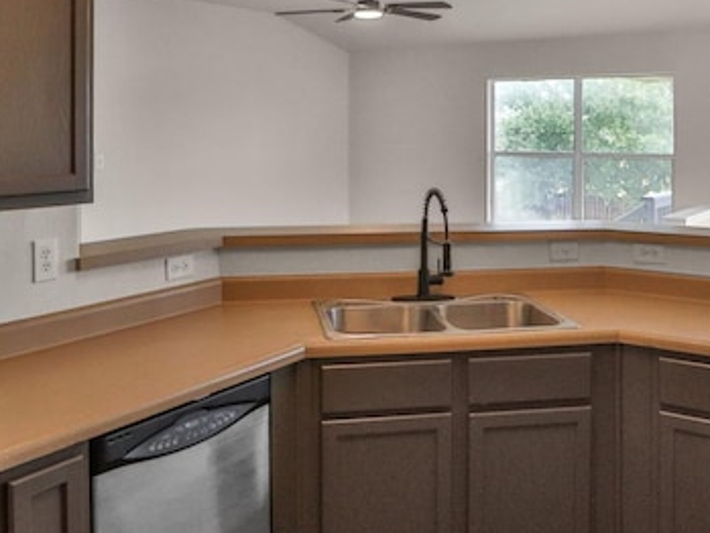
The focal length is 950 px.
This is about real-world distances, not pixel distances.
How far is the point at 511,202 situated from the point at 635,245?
18.6ft

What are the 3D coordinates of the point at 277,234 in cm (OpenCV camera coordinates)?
(-26, -10, 314)

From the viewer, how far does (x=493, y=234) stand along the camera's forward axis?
3.29 m

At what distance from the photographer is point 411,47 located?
904 cm

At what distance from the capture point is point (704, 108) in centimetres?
770

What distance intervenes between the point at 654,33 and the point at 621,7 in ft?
2.71

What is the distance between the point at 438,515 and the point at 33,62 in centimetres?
156

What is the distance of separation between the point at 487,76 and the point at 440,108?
54 centimetres

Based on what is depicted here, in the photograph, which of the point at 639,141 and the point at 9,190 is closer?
the point at 9,190

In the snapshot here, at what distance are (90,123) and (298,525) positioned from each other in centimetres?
116

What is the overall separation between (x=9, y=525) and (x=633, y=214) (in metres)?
7.25

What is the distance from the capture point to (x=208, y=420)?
215cm

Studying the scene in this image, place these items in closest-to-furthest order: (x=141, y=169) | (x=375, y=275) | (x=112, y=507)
1. (x=112, y=507)
2. (x=375, y=275)
3. (x=141, y=169)

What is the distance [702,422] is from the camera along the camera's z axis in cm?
253

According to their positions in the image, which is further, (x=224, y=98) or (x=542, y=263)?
(x=224, y=98)

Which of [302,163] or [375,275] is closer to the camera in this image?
[375,275]

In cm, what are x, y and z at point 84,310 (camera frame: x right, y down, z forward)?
(-74, 12, 258)

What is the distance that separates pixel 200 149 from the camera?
7318mm

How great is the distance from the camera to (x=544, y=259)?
3362mm

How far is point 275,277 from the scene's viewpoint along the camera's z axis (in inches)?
124

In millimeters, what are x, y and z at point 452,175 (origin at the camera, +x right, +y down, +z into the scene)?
(925, -853, 9036)

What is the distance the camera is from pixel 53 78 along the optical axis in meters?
2.14

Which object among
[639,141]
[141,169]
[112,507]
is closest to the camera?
[112,507]
